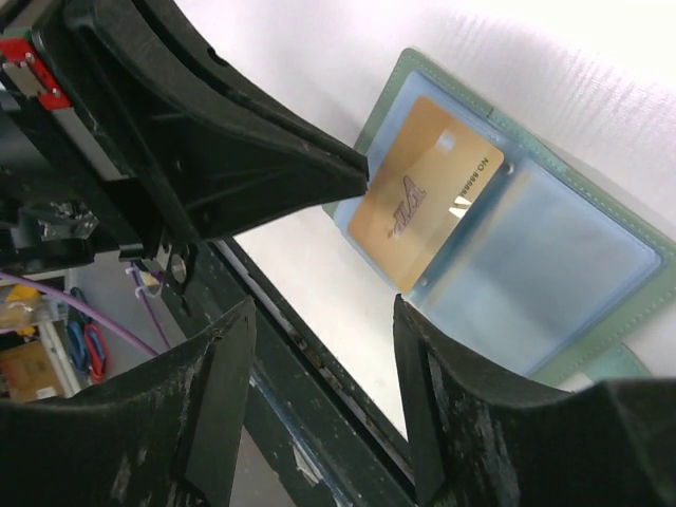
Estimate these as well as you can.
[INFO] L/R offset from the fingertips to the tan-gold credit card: 5 cm right
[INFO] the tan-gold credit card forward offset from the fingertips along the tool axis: 8 cm
